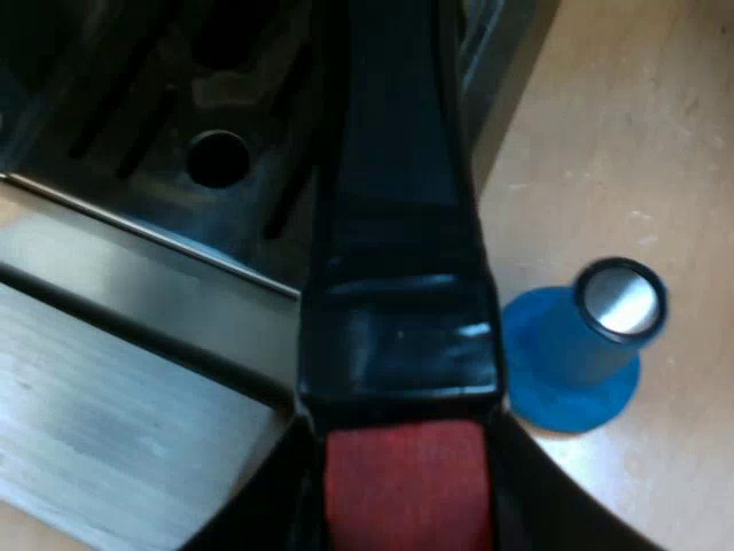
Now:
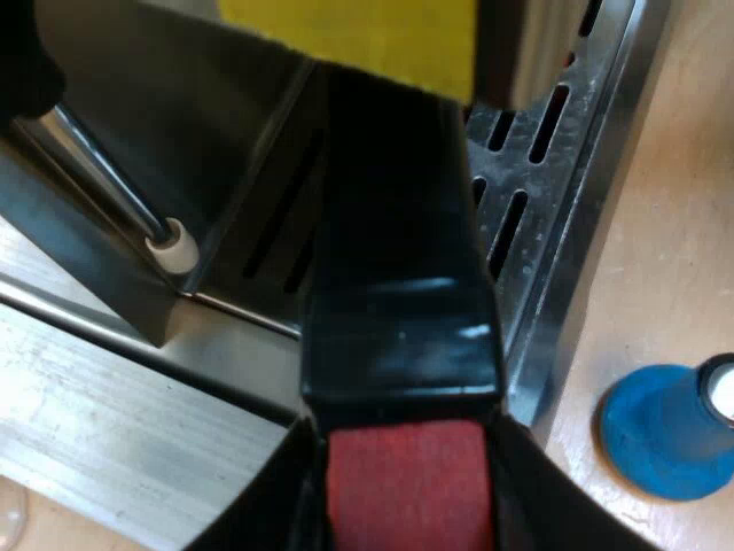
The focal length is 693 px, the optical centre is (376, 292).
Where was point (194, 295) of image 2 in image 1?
[9, 177]
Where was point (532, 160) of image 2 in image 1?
hidden
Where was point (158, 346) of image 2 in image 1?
out of view
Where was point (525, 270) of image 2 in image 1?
hidden
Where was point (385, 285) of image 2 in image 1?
moved
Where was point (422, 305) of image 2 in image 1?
moved
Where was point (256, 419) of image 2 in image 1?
[72, 324]
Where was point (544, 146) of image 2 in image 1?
hidden
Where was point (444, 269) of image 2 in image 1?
moved
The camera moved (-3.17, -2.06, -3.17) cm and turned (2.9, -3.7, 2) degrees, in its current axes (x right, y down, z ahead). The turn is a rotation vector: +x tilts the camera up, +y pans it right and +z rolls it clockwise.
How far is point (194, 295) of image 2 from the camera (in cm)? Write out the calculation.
In image 1: (9, 177)
Lens distortion: small
Without the rotation = (9, 177) rotated by (-2.9, 3.7, -2) degrees = (64, 227)
Parallax in x = 64 - 194 = -130 px
Pixels from centre = 64 - 376 = -312 px
Depth = (focal length * move right - pixels from centre * move ahead) / parallax = (693 * (-3.17) - (-312) * (-3.17)) / (-130) = (-2196.81 - 989.04) / (-130) = -3185.85 / (-130) = 24.5 cm
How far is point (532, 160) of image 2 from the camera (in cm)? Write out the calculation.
In image 1: hidden, so can't triangulate
Depth by eye: about 26.4 cm
